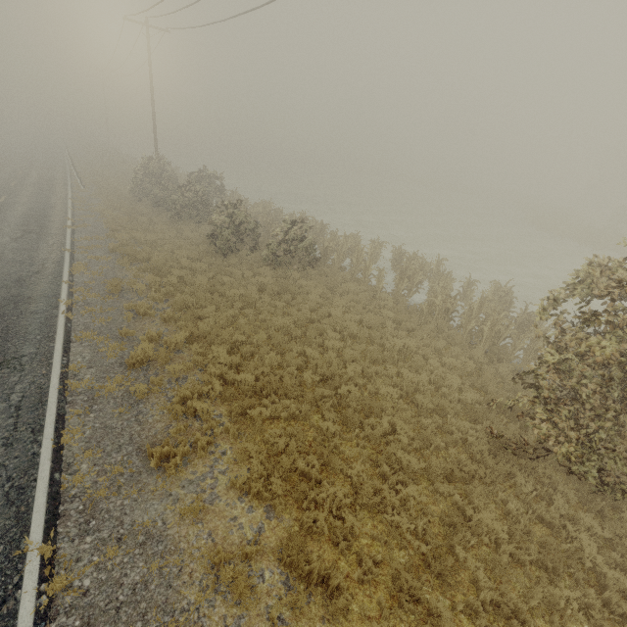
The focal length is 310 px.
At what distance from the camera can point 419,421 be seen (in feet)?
28.6

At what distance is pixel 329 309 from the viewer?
13234 mm

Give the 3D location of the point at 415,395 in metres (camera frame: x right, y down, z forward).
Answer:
(3.05, 2.44, 9.35)

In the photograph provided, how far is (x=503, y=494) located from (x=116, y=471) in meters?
8.23

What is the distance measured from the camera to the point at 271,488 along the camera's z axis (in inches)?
244

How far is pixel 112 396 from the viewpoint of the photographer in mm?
8023

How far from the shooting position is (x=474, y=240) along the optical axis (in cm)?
3055

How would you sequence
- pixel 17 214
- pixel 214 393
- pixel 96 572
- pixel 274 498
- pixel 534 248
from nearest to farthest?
pixel 96 572
pixel 274 498
pixel 214 393
pixel 17 214
pixel 534 248

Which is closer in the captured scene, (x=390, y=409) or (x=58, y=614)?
(x=58, y=614)

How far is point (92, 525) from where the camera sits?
216 inches

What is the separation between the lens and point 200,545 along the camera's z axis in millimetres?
5422

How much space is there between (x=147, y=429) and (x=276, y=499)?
3.49 metres

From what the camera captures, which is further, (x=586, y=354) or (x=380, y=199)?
(x=380, y=199)

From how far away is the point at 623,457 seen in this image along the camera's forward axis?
5555 millimetres

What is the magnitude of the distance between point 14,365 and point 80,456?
3826 millimetres

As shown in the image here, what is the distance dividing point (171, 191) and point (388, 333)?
20330mm

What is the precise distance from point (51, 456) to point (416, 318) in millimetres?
12110

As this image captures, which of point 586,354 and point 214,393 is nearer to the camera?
point 586,354

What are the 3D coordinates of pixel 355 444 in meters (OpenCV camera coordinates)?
(1.04, 3.28, 7.85)

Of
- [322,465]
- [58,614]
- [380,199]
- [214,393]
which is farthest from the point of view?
[380,199]
